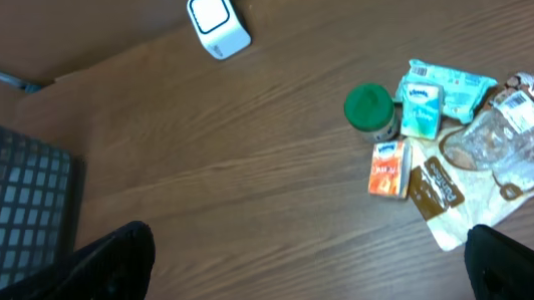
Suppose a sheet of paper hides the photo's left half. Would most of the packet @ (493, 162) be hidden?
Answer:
no
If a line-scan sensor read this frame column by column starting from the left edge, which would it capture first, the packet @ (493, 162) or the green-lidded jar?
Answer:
the green-lidded jar
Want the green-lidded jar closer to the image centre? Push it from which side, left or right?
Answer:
right
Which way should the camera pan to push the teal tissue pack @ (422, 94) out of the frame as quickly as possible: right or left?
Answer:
left
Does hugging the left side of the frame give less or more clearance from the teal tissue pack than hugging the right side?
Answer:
more
